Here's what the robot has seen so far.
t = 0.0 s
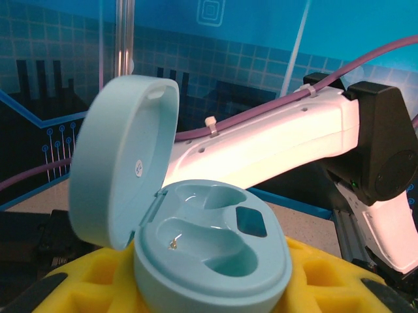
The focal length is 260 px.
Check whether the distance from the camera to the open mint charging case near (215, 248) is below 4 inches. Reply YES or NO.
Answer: YES
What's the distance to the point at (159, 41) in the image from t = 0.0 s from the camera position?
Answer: Approximately 30 inches
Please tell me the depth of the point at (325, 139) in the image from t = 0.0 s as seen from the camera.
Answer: Approximately 8 inches
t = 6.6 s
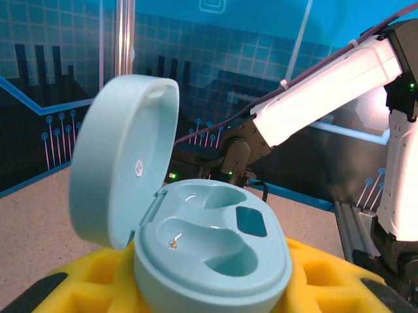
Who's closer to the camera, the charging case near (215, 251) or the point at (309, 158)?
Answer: The charging case near (215, 251)
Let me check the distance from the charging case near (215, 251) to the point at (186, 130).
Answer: Approximately 31 inches
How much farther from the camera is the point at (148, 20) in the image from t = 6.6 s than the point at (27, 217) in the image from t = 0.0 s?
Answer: 21 inches
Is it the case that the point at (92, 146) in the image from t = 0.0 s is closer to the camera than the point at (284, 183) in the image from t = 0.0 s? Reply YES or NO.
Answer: YES
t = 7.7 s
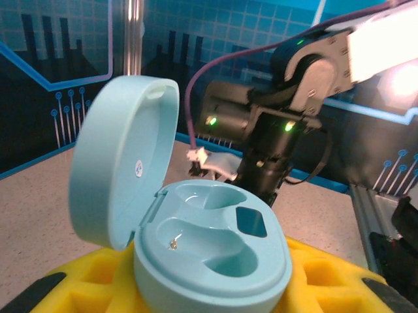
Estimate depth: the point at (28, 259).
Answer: Approximately 14 inches
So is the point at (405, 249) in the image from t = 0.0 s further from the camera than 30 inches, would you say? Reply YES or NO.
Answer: NO
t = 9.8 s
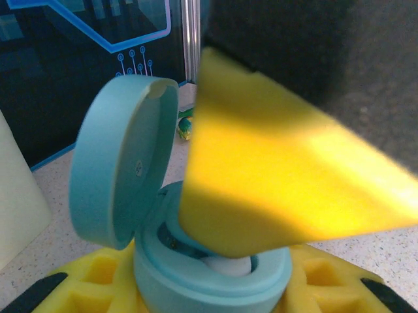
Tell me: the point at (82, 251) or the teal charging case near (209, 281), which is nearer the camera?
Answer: The teal charging case near (209, 281)
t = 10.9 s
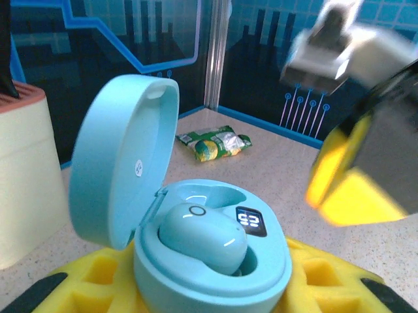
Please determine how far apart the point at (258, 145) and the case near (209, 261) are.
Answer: Approximately 24 inches
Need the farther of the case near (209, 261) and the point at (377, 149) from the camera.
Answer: The point at (377, 149)
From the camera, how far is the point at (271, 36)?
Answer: Approximately 27 inches
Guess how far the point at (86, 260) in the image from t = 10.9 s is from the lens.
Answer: Approximately 3 inches
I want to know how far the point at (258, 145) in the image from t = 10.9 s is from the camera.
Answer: Approximately 26 inches
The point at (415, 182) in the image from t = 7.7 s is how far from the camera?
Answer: Approximately 26 inches
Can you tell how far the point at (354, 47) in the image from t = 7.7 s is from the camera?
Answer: Approximately 9 inches
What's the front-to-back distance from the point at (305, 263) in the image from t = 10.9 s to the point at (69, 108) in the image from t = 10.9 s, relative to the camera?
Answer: Approximately 17 inches
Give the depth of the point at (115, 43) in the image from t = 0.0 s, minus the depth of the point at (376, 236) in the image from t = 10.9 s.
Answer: 13 inches
